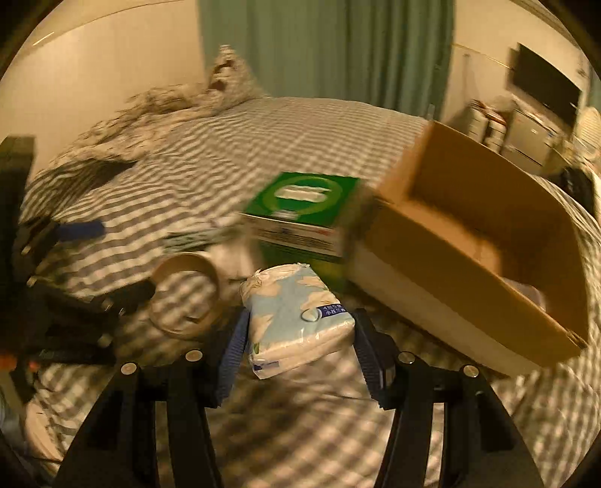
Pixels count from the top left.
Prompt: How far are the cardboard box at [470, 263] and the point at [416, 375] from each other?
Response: It comes to 0.072 m.

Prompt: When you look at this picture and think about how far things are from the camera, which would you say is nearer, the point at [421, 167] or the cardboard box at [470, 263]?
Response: The cardboard box at [470, 263] is closer.

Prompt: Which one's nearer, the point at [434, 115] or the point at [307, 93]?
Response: The point at [307, 93] is nearer the lens.

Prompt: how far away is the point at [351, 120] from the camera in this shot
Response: Estimated at 0.462 m.

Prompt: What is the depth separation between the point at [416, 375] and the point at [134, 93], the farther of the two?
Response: 0.374 m more distance.

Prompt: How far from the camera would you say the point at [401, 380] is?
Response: 0.068 m or so.

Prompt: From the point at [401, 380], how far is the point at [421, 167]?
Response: About 0.264 m.

